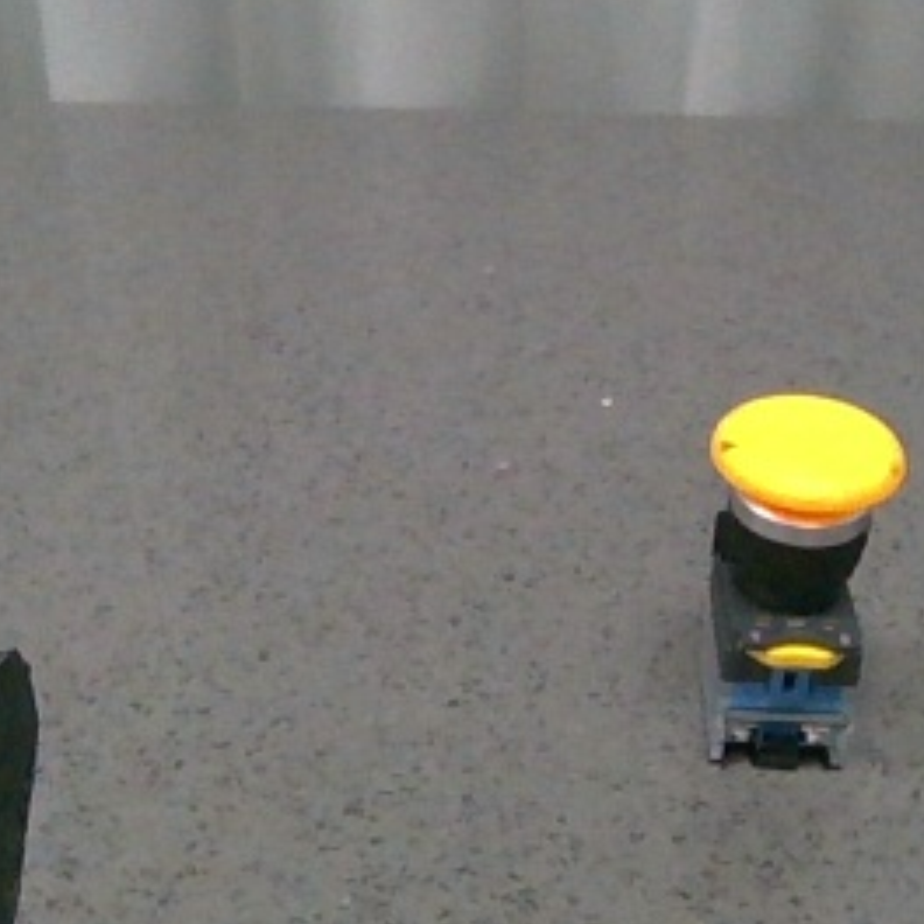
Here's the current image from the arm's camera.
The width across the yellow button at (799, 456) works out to 3.8 centimetres.
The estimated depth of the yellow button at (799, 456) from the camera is 27.4 centimetres.
